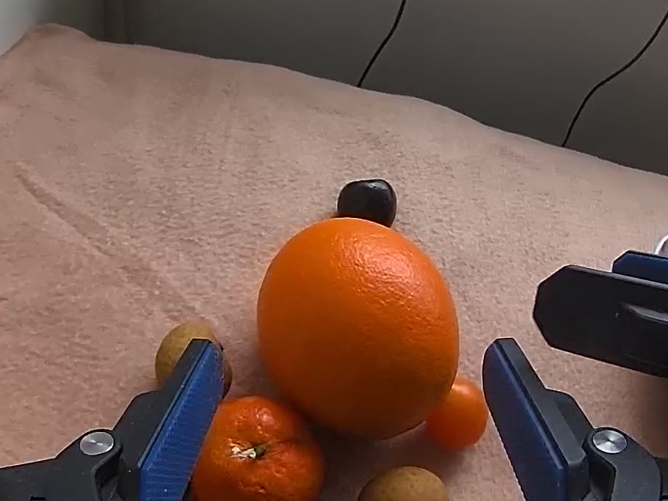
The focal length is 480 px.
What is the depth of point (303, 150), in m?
0.25
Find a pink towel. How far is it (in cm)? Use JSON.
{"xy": [99, 197], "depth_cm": 19.1}
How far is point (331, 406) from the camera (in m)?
0.13
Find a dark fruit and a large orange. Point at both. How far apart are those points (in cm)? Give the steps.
Dark fruit: at (369, 200), depth: about 21.6 cm
Large orange: at (355, 314), depth: about 12.9 cm
Gap in the image plane: about 3.5 cm
Depth gap = 21.6 - 12.9 = 8.7 cm
Distance = sqrt(gap in the image plane^2 + depth gap^2) = sqrt(3.5^2 + 8.7^2) = 9.4 cm
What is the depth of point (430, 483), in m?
0.13
